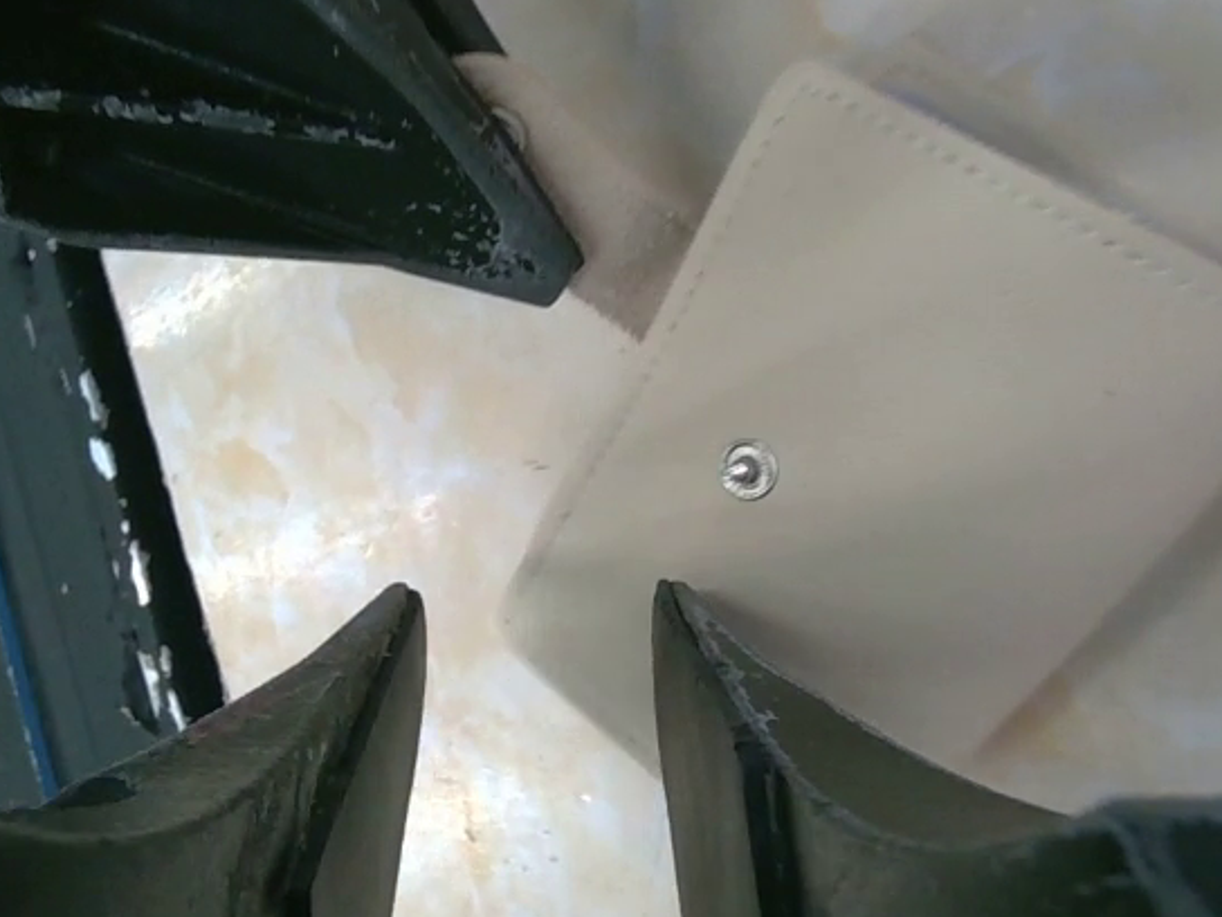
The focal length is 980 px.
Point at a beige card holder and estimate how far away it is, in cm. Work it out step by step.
Position in the image: (1002, 374)
Edges: (642, 359), (1113, 607)
Size in the image = sqrt((1113 - 642)^2 + (607 - 359)^2) = 532 px
Physical size: about 7.2 cm
Depth = focal length * physical size / size in the image = 980 * 7.2 / 532 = 13.3 cm
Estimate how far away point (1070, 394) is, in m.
0.119
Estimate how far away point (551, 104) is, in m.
0.135
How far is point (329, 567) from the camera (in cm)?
21.9
